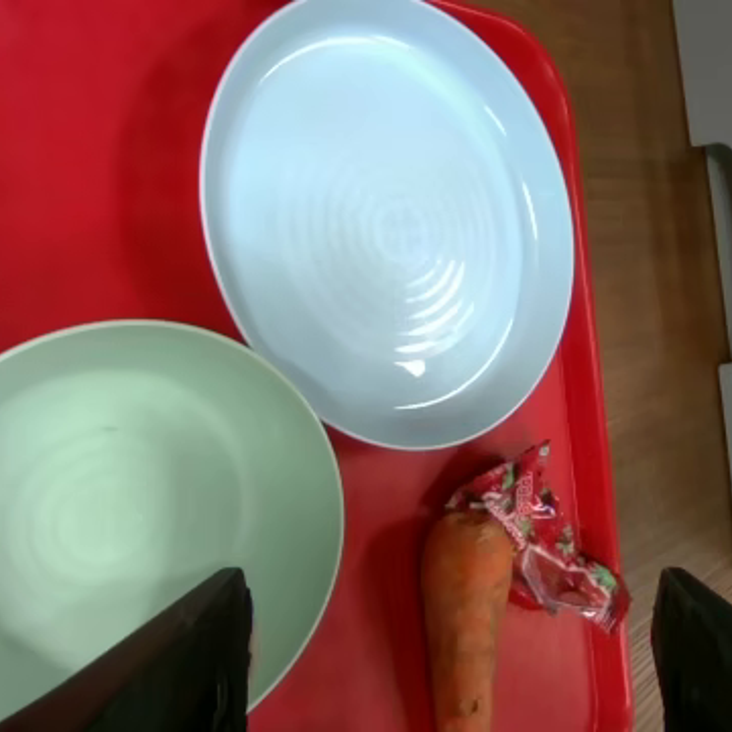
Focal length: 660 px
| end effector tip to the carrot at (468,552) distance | 18 centimeters |
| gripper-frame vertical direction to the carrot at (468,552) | down |
